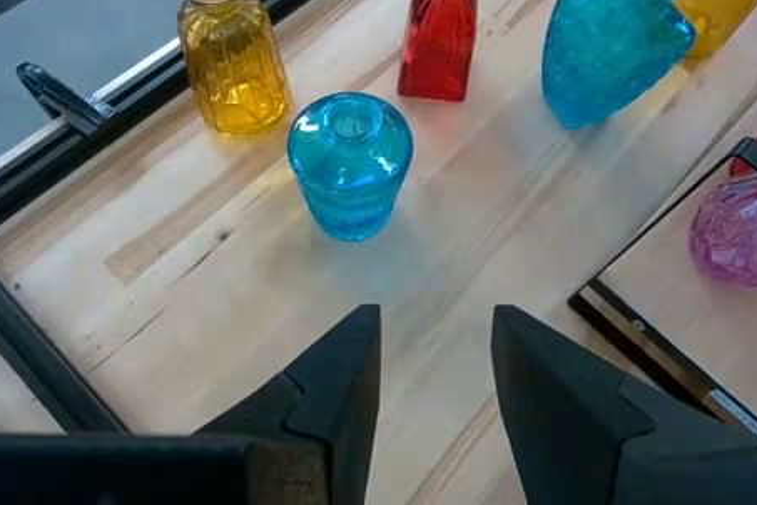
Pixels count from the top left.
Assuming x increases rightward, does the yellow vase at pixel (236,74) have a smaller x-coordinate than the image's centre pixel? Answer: yes
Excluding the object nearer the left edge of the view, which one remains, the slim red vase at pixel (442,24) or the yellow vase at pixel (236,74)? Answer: the slim red vase
